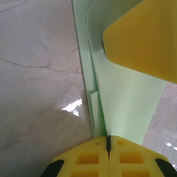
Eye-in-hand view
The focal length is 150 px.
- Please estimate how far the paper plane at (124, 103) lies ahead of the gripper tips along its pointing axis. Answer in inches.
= 0.8
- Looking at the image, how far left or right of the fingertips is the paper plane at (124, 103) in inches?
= right: 0.4
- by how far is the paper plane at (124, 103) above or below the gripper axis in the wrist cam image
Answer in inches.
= up: 0.7
